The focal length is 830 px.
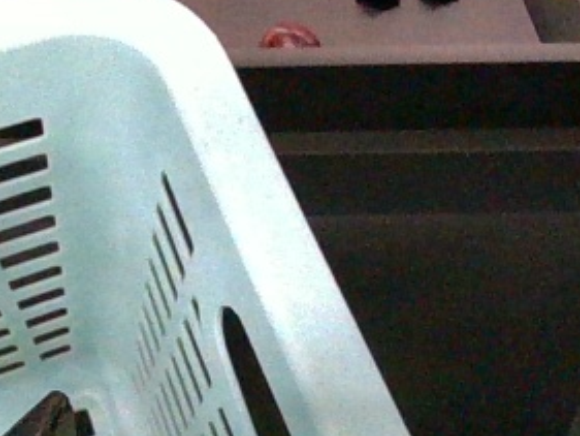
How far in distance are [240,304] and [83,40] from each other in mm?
80

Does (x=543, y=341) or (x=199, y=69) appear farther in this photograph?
(x=543, y=341)

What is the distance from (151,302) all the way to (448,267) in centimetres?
41.4

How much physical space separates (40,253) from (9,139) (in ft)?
0.190

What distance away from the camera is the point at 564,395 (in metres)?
0.565

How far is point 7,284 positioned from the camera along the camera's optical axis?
0.282 metres

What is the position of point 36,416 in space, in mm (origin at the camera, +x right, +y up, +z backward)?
(-28, -22, -89)

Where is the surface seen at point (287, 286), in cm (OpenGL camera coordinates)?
(-0.1, -1.5, -17.8)

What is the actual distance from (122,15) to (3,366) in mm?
176

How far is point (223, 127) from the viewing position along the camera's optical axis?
7.74 inches

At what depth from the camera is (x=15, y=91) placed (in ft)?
0.698

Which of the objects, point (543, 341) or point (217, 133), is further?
point (543, 341)

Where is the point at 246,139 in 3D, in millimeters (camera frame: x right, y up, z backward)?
(-10, 19, -196)

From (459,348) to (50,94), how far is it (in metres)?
0.434

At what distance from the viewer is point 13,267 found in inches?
10.84

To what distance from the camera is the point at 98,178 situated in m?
0.246

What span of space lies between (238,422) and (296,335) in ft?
0.169

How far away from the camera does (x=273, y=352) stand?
0.176 meters

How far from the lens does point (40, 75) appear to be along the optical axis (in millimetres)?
212

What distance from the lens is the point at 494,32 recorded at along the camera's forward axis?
0.871 metres
